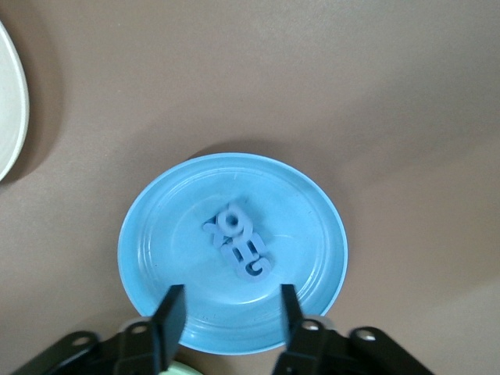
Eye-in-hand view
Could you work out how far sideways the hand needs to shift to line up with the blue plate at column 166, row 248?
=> 65mm left.
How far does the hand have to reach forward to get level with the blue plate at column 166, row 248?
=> 108mm.
